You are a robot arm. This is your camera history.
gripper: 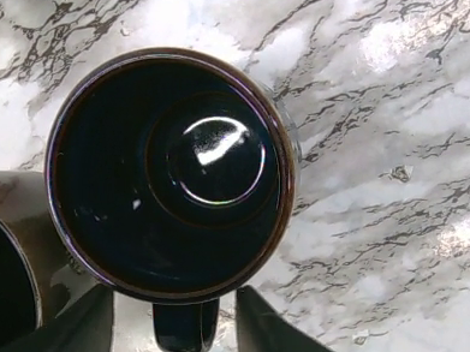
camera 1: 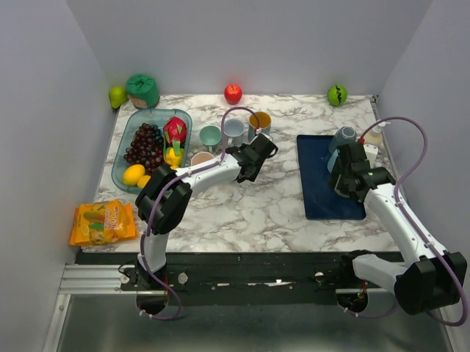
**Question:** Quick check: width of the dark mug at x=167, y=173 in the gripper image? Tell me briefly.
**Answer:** Looks like 0.064 meters.

